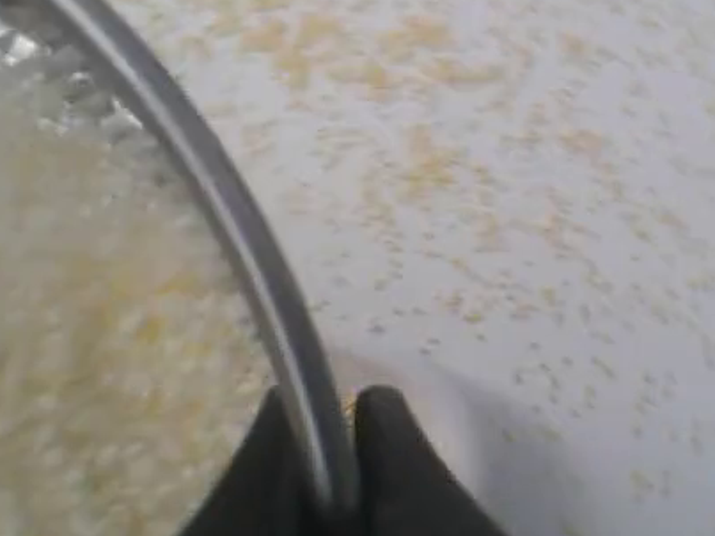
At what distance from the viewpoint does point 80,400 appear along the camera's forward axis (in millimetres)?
133

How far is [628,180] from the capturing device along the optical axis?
22.7 centimetres

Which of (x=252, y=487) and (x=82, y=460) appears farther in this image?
(x=82, y=460)

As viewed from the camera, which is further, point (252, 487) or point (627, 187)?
point (627, 187)

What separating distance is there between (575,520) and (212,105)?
14.0 cm

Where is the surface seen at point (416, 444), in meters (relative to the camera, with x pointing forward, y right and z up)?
(0.111, 0.007, -0.022)

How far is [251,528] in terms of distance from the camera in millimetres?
89

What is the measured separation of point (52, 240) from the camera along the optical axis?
0.438ft

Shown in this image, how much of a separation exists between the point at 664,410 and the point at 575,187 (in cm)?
5.9

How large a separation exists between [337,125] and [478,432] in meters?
0.088

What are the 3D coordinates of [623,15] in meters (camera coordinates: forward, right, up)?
(0.238, 0.071, 0.068)

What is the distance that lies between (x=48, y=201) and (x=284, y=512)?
0.068 metres

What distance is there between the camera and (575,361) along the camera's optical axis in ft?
0.712

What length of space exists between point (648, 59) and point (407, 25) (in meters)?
0.064

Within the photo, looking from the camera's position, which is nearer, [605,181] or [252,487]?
[252,487]

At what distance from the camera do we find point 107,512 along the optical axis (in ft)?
0.433

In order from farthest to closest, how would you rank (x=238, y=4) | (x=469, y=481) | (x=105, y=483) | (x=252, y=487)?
(x=238, y=4) > (x=469, y=481) > (x=105, y=483) > (x=252, y=487)

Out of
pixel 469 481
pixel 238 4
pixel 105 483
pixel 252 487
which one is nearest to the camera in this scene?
pixel 252 487

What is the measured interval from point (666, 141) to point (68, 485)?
0.170 m

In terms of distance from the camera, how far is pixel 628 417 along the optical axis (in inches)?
8.40

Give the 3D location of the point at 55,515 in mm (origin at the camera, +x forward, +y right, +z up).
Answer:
(132, -46, -38)

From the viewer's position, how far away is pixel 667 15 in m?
0.238

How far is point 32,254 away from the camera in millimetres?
134
